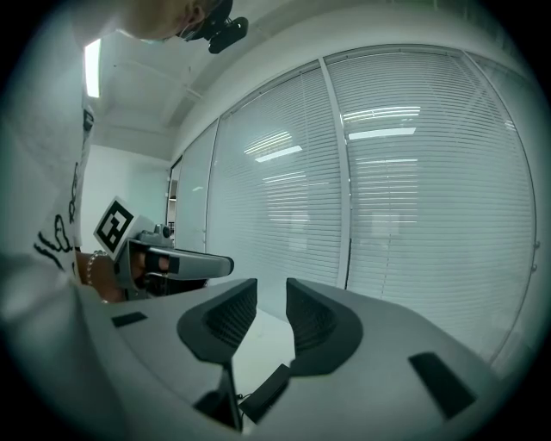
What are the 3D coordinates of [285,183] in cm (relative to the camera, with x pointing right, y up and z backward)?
(5.0, 17.8, -66.5)

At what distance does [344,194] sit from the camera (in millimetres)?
478

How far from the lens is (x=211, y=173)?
1.107 meters

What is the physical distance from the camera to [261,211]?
0.745 m

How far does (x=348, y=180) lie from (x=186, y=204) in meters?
1.697

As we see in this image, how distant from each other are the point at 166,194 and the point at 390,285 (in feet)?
11.209

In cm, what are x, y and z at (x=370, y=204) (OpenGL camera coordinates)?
(37.6, 5.3, -44.9)

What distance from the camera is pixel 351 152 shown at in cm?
49.2

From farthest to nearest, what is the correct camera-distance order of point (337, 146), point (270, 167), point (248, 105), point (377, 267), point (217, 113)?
point (217, 113)
point (248, 105)
point (270, 167)
point (337, 146)
point (377, 267)

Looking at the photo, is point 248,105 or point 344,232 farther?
point 248,105

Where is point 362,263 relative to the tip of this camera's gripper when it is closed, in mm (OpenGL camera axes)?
(354, -131, -341)

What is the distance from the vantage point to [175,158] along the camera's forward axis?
2.032m

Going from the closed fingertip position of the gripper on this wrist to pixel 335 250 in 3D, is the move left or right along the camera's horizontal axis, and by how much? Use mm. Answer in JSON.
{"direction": "right", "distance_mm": 261}

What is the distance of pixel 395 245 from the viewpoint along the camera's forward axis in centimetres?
38.2

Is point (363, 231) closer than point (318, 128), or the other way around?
point (363, 231)

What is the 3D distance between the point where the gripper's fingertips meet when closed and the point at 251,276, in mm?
742

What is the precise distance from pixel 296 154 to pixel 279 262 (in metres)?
0.569

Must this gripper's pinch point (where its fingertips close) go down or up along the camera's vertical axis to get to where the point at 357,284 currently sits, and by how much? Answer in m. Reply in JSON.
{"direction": "down", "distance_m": 0.221}

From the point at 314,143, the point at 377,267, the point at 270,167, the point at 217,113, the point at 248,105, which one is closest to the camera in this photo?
the point at 377,267

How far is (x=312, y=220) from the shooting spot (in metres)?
0.580

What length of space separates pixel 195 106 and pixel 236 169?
7.423 feet

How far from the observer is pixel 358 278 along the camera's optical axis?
450 millimetres

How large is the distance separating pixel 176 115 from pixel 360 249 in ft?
11.751

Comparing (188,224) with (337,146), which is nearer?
(337,146)

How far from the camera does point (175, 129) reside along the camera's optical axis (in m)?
2.173

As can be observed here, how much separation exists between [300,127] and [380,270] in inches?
30.81

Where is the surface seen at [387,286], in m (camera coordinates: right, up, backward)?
(0.435, -0.266, -0.378)
